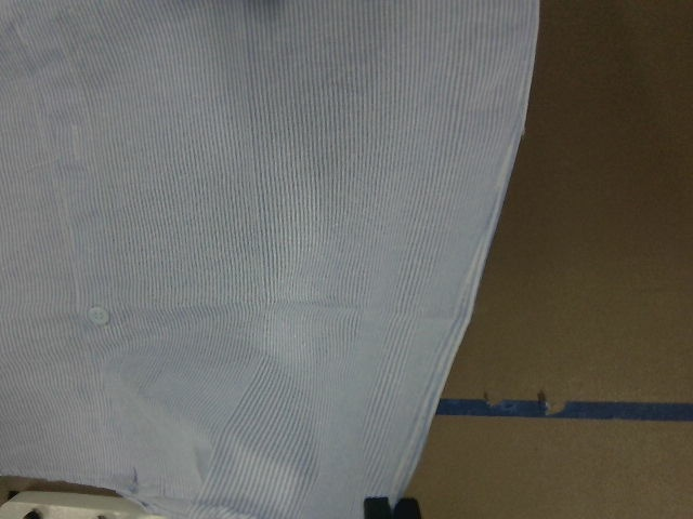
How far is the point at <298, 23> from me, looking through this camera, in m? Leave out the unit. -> 0.235
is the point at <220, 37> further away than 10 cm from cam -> Yep
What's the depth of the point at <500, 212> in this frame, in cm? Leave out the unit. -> 24.9
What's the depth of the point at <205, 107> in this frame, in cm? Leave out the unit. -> 25.6
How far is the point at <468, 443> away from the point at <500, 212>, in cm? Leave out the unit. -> 12.8
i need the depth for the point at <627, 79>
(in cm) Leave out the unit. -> 22.4
